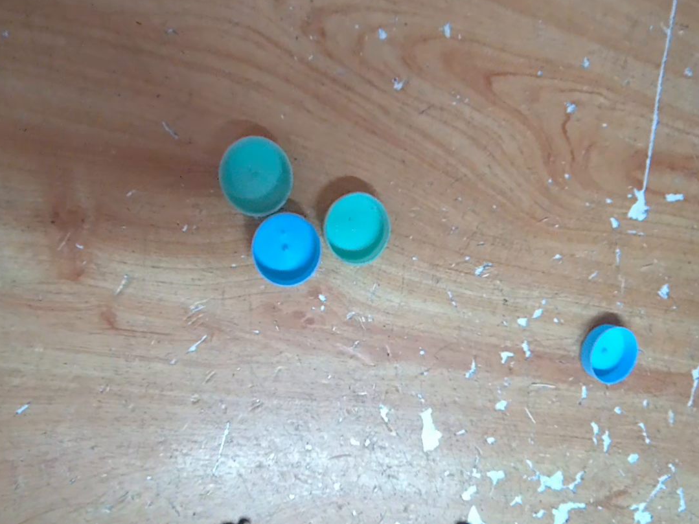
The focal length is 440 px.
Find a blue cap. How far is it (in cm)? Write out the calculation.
Position in the image: (609, 346)
Opposite edges: (594, 377), (625, 328)
Size in the image = √((625 - 594)² + (377 - 328)²) = 58 px
True size ≈ 2.7 cm
Distance = focal length × true size / size in the image = 440 × 2.7 / 58 = 20.5 cm
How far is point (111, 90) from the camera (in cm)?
15.1
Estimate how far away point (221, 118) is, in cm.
16.0
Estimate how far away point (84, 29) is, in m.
0.146
